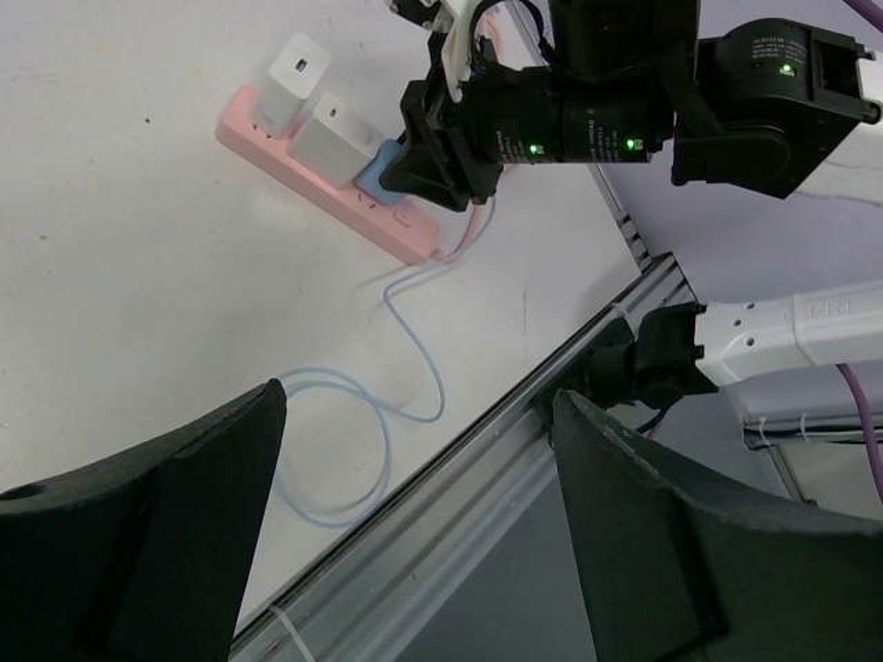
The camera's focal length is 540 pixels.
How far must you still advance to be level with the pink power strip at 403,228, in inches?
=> about 11.7 inches
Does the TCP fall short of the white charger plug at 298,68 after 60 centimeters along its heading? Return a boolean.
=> false
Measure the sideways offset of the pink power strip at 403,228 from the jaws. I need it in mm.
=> left 30 millimeters
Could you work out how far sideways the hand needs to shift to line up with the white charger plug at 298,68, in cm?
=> left 10.1 centimeters
